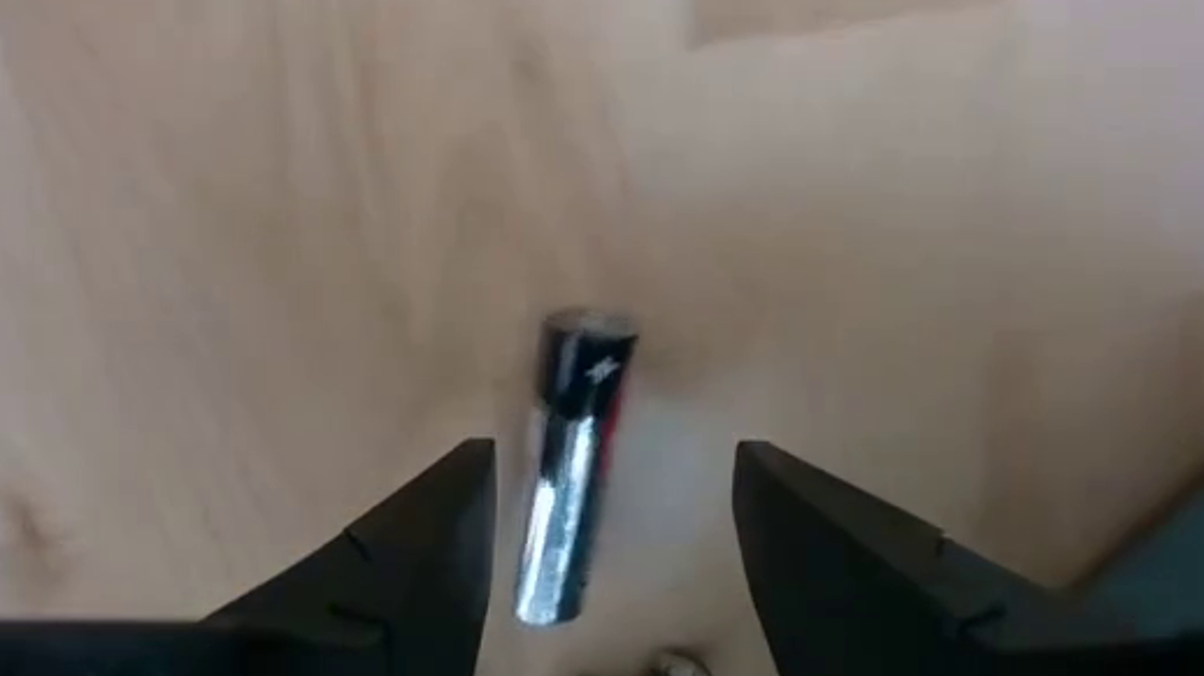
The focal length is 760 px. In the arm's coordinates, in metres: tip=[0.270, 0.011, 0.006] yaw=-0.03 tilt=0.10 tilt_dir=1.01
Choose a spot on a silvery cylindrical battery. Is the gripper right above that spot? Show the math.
Silvery cylindrical battery: at (568, 472)
Where the gripper would land: (615, 437)
Offset right in the picture ≈ -0.008 m
Offset up in the picture ≈ -0.005 m
Picture right, in the arm's axes = (cos(yaw), sin(yaw)) = (cos(-0.03), sin(-0.03)) = (1.000, -0.030)
Picture up, in the arm's axes = (-sin(yaw), cos(yaw)) = (0.030, 1.000)
Move = offset right · picture right + offset up · picture up = -0.008 · (1.000, -0.030) + (-0.005) · (0.030, 1.000) = (-0.008, -0.005) m
Goal = tip + move = (0.270, 0.011) + (-0.008, -0.005) = (0.262, 0.006) m
Length of the move = √((-0.008)² + (-0.005)²) = 0.009 m
Lined up (within 0.02 m)? 0.009 < 0.02, so yes
